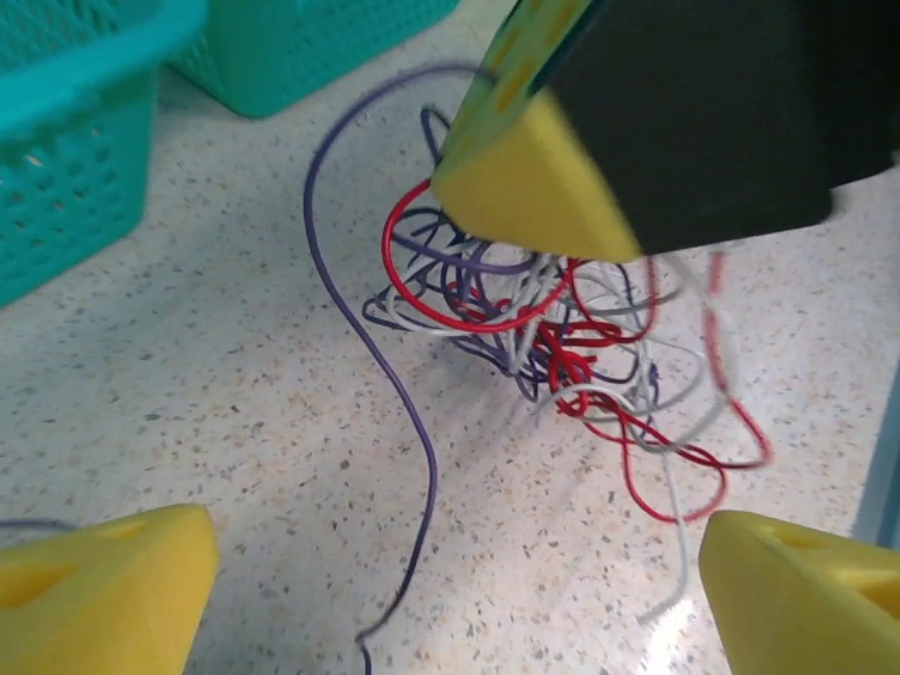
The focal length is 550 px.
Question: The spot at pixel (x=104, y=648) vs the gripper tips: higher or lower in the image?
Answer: Lower.

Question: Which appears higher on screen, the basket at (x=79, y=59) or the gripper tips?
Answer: The basket at (x=79, y=59).

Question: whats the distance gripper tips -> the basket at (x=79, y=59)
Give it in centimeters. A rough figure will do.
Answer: 16 centimetres.

